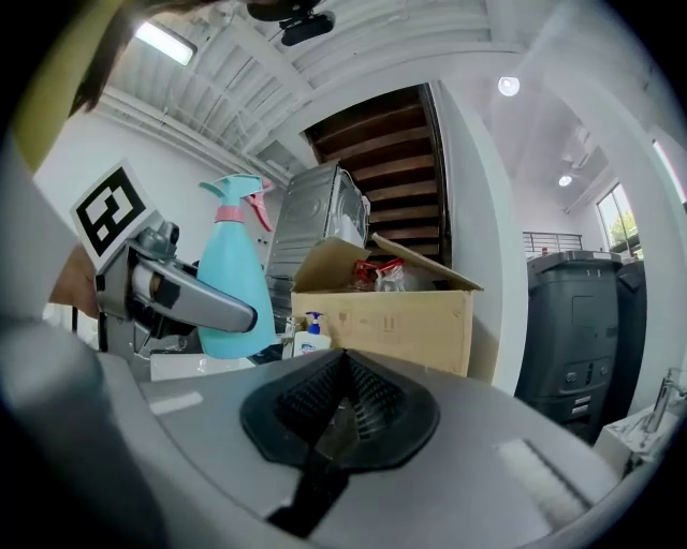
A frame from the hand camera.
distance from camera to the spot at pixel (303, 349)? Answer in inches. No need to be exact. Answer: 14 in
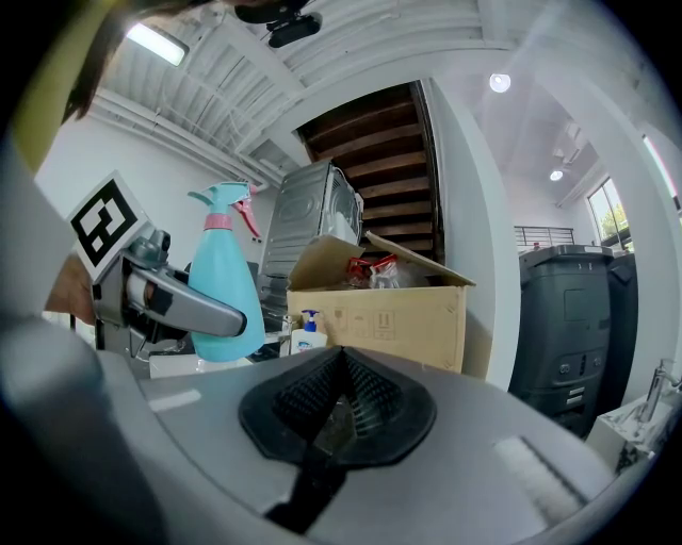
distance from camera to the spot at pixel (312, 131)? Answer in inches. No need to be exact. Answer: 57 in
